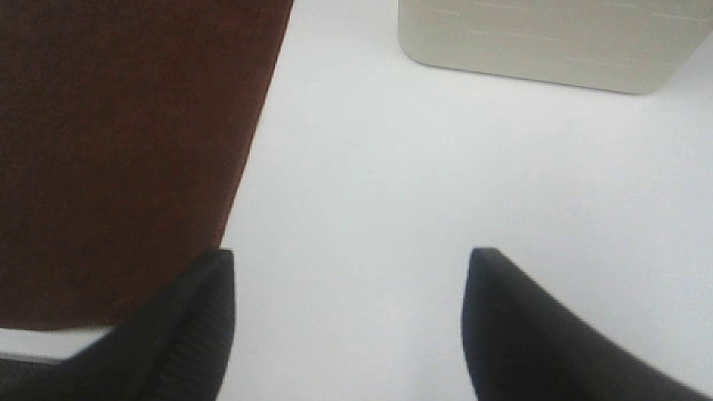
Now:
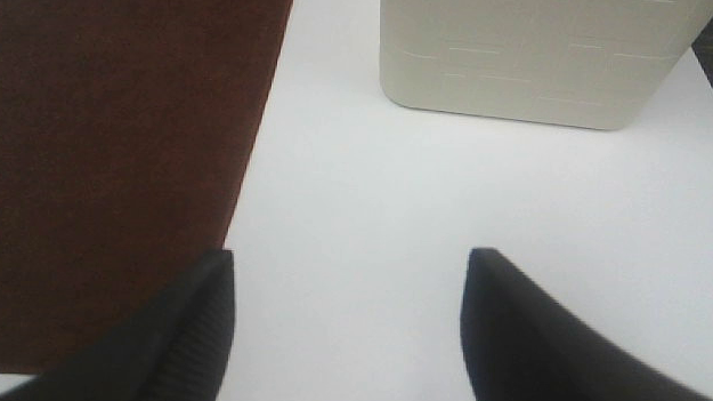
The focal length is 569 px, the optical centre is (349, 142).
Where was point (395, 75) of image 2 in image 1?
[414, 31]
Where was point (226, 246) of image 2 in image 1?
[235, 206]
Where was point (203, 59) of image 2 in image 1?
[213, 8]
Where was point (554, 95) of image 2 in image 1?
[584, 56]
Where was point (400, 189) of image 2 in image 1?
[415, 151]
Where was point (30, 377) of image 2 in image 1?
[38, 332]
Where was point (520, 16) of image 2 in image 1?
out of view
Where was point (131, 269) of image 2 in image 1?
[139, 226]
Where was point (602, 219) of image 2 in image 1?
[626, 189]
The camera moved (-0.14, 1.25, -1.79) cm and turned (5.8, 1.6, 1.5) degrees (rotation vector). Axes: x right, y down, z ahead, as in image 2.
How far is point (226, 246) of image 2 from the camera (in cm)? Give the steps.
Same point in image 1: (235, 206)
Lens distortion: small
Corrected for the turn = (235, 206) rotated by (-5.8, -1.6, -1.5) degrees = (219, 269)
Parallax in y = 269 - 246 = 23 px
Pixels from centre = 269 - 142 = 127 px
Depth = (focal length * move down - pixels from centre * move ahead) / parallax = (569 * 1.25 - 127 * (-1.79)) / 23 = (711.25 - (-227.33)) / 23 = 938.58 / 23 = 40.8 cm
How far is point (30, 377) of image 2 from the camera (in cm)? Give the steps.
Same point in image 1: (38, 332)
Lens distortion: small
Corrected for the turn = (38, 332) rotated by (-5.8, -1.6, -1.5) degrees = (10, 411)
Parallax in y = 411 - 377 = 34 px
Pixels from centre = 411 - 142 = 269 px
Depth = (focal length * move down - pixels from centre * move ahead) / parallax = (569 * 1.25 - 269 * (-1.79)) / 34 = (711.25 - (-481.51)) / 34 = 1192.76 / 34 = 35.1 cm
